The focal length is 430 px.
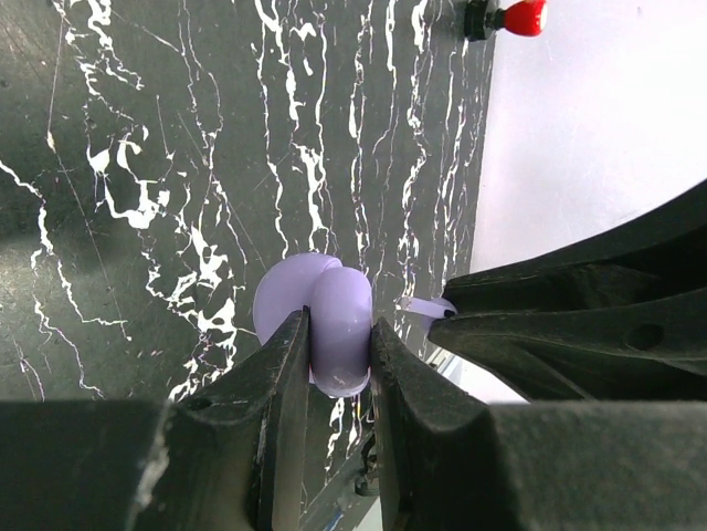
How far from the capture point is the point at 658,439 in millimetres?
32

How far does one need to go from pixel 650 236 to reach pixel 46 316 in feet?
0.727

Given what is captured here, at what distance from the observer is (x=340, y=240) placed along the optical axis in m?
0.350

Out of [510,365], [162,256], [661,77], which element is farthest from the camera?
[661,77]

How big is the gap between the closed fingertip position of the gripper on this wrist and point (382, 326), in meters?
0.023

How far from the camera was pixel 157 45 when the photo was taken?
188 mm

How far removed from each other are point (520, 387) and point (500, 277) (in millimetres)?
43

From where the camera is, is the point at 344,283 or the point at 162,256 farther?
the point at 162,256

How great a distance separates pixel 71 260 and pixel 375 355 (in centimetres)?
13.6

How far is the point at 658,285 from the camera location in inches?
5.45

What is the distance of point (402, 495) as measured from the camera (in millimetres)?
68

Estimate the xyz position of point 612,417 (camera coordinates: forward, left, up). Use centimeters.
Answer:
(3.3, -2.1, -1.2)

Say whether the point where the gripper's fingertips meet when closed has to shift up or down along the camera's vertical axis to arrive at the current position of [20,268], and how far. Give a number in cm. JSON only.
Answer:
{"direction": "up", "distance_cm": 1.9}

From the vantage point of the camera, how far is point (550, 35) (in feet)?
1.818

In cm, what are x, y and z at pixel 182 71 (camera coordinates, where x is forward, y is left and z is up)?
(20.1, 7.6, 9.2)

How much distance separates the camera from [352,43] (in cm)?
30.6

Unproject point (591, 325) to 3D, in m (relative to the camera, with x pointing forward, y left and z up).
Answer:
(0.128, -0.073, -0.017)

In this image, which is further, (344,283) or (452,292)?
(452,292)

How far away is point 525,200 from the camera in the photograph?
25.28 inches

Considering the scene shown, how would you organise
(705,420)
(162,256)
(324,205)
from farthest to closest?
(324,205) > (162,256) > (705,420)

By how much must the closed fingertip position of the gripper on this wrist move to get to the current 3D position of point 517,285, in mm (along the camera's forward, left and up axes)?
(14, -67, 12)

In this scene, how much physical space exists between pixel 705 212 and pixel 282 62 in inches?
8.59

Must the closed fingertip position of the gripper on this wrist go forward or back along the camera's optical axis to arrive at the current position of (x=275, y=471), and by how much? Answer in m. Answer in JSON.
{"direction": "back", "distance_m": 0.072}

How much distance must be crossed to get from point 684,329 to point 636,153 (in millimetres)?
553

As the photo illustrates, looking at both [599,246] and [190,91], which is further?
[190,91]

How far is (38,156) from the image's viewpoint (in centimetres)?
15.9

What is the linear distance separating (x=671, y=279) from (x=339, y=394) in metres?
0.112
